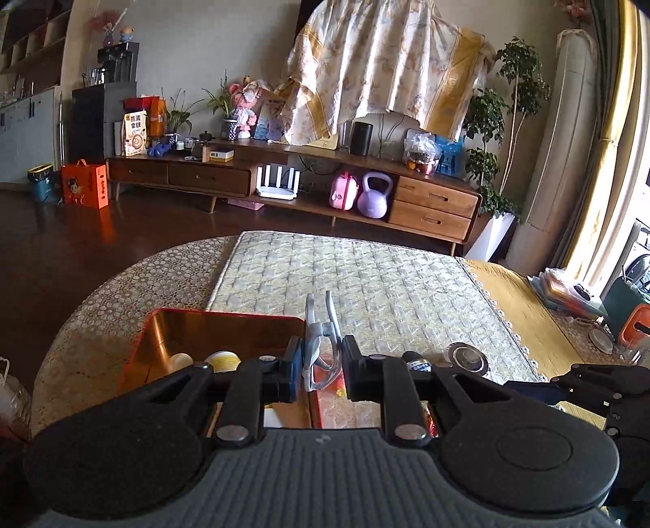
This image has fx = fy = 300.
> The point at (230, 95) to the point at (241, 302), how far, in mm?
1794 millimeters
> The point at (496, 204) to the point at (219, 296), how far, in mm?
1710 millimeters
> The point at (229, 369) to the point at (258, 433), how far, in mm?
238 millimeters
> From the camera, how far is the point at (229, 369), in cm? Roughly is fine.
28 centimeters
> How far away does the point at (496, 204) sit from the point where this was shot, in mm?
1582 millimeters
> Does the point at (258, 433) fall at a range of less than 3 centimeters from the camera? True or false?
false
